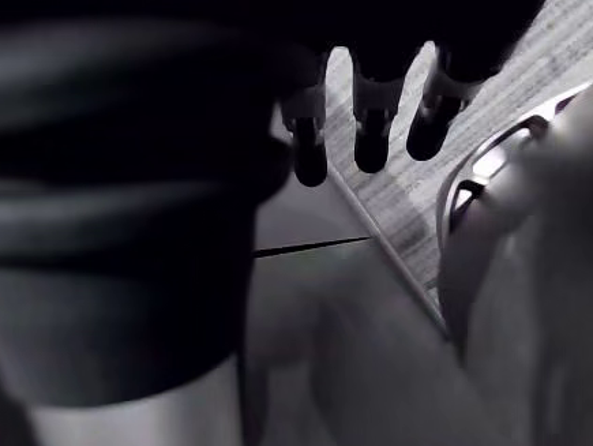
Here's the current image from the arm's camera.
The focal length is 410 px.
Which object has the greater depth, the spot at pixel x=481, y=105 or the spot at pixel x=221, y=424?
the spot at pixel x=481, y=105

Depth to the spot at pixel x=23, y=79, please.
0.04 meters

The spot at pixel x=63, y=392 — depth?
0.06 meters

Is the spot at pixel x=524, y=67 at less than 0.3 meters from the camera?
no

